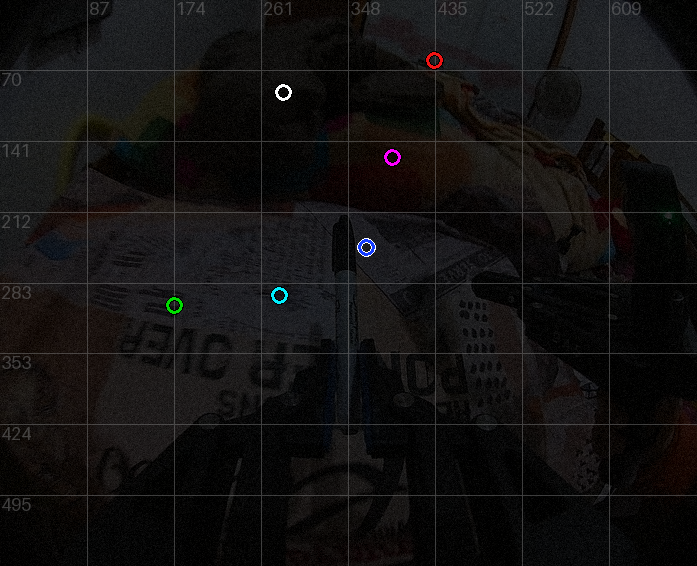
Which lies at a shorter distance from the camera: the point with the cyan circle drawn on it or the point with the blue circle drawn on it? The point with the cyan circle drawn on it
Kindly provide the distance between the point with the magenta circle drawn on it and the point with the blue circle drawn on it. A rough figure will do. Approx. 0.18 m
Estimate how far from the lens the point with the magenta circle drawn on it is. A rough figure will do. Approx. 0.39 m
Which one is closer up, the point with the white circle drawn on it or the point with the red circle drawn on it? The point with the white circle drawn on it
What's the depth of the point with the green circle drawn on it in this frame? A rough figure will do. Approx. 0.22 m
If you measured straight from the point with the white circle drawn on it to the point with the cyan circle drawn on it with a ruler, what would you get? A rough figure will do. Approx. 0.23 m
